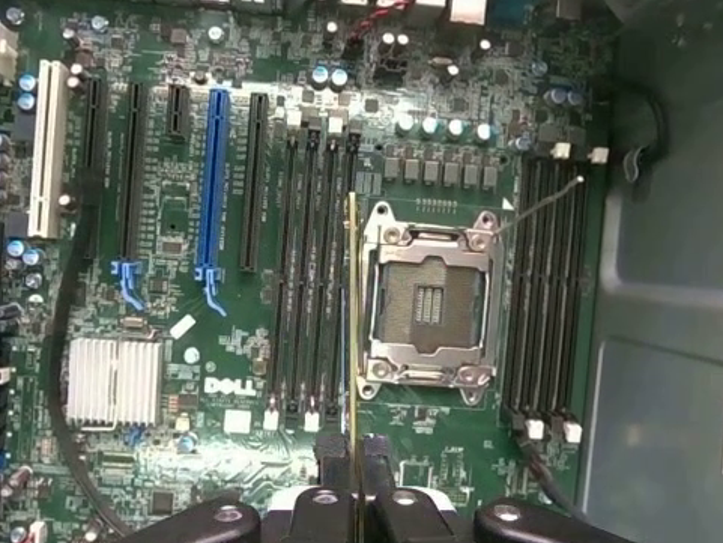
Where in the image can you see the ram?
(350,312)

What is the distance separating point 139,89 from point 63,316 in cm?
12.0

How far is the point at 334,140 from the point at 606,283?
163 mm

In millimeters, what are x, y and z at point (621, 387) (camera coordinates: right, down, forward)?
(130, 58, 302)

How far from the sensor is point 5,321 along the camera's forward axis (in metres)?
0.280

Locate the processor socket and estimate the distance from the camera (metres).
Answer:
[426, 301], 0.314 metres

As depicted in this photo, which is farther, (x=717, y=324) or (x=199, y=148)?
(x=199, y=148)

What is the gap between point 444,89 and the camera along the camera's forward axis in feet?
1.030

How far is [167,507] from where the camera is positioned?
0.989ft

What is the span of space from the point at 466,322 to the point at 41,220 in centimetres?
22.1

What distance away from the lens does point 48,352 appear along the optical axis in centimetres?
29.0

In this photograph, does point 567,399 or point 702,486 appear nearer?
point 702,486

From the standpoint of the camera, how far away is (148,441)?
0.984 feet

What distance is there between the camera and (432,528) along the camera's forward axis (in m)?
0.100

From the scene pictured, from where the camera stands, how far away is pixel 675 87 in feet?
0.910

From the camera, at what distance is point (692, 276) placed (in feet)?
0.849

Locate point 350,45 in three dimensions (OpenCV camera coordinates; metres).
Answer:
(-0.005, -0.112, 0.293)

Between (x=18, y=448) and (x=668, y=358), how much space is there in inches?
12.50

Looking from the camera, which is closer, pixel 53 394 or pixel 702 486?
pixel 702 486
